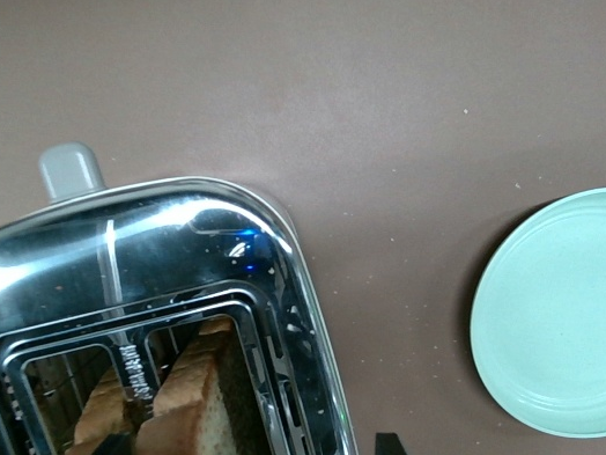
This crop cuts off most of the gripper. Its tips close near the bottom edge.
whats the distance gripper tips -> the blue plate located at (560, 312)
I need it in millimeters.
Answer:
About 305 mm straight-line.
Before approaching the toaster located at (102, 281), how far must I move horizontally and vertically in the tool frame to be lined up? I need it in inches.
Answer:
You'd move 2.3 in to the left and 2.3 in up.
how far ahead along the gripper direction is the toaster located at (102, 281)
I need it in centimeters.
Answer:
Around 1.0 cm to go.
